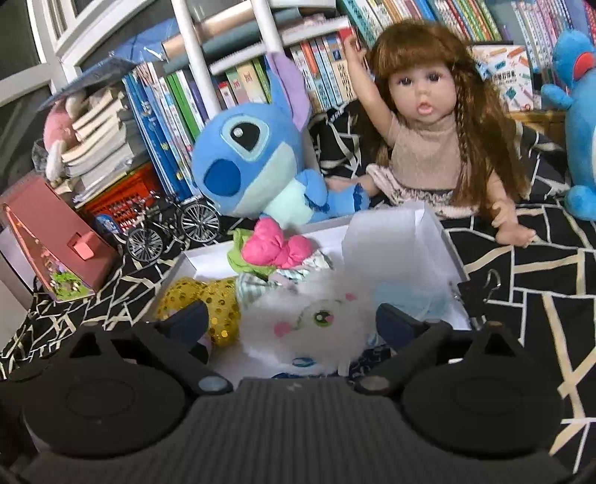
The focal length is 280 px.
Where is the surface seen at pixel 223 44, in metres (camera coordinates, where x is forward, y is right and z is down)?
(0.309, -0.099, -0.269)

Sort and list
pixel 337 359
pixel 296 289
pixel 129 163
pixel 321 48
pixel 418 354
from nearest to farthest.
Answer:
pixel 418 354
pixel 337 359
pixel 296 289
pixel 321 48
pixel 129 163

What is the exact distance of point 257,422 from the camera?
48 mm

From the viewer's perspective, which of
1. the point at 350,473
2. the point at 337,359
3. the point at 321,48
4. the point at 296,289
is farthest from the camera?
the point at 321,48

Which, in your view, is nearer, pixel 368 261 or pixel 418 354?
pixel 418 354

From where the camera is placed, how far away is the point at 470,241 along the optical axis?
245 mm

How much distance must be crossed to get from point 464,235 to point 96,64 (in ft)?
3.010

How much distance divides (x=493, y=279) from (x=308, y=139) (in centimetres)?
25.6

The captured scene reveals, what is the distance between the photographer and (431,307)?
0.619 feet

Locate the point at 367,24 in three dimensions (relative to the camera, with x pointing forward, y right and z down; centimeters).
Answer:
(28.5, 9.8, -29.1)

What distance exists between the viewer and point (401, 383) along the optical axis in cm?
6.1

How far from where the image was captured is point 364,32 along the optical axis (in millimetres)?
284

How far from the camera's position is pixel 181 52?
1.065ft

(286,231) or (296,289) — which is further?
(286,231)

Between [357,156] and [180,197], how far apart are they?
11.15 inches

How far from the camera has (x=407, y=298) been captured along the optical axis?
20.2 centimetres

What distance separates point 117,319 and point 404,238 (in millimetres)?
377

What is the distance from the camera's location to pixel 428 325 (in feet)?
0.309

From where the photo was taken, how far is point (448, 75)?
194 mm

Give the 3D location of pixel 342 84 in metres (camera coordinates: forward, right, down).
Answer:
(0.335, 0.066, -0.211)

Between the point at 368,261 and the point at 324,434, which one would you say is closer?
the point at 324,434

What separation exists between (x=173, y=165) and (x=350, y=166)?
0.902 feet

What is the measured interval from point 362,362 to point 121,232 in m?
0.516
